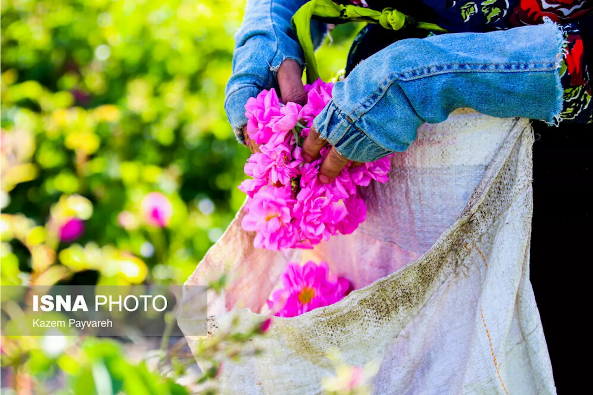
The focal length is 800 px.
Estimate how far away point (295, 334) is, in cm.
83.2
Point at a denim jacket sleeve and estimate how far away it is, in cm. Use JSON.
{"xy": [444, 86], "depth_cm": 74.3}
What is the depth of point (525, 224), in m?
0.777
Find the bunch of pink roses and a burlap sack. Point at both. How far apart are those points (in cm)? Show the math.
Bunch of pink roses: at (296, 178), depth ≈ 84.4 cm
Burlap sack: at (410, 276), depth ≈ 80.4 cm
Offset across the image ≈ 15.1 cm
Depth offset = 84.4 − 80.4 = 4.0 cm
Straight-line distance = √(offset across the image² + depth offset²) = √(15.1² + 4.0²) = 15.6 cm
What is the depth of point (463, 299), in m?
0.818
